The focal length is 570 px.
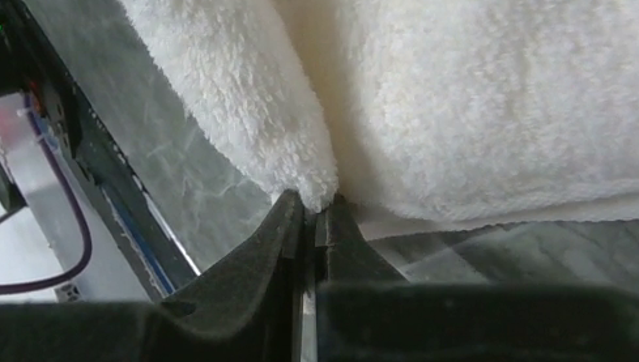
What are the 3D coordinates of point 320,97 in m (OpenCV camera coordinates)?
(0.000, -0.021, 0.138)

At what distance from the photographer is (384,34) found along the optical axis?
0.113 m

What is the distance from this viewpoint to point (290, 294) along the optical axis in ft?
0.265

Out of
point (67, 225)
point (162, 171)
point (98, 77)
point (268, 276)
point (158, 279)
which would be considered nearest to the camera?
point (268, 276)

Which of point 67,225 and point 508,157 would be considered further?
point 67,225

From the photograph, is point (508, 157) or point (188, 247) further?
point (188, 247)

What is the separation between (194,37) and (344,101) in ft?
0.120

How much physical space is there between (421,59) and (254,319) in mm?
62

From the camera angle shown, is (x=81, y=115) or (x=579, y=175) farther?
(x=81, y=115)

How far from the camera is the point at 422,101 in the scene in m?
0.109

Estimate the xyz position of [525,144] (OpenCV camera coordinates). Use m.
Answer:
(0.036, -0.006, 0.098)

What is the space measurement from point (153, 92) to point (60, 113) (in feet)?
0.578

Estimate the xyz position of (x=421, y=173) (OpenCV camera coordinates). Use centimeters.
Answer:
(2.1, -0.2, 11.8)

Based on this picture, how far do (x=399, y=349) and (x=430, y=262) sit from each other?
0.123 meters

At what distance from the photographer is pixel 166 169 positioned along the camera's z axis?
0.992 ft

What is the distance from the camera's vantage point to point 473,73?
0.321 feet

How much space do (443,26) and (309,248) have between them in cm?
4.6

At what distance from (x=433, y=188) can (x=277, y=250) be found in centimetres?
3.8

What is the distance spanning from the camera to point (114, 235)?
447 millimetres

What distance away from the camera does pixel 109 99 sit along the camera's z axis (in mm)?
337

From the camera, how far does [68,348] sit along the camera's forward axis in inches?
1.30

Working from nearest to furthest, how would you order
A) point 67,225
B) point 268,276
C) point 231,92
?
point 268,276 → point 231,92 → point 67,225

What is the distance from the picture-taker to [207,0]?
12.0 cm
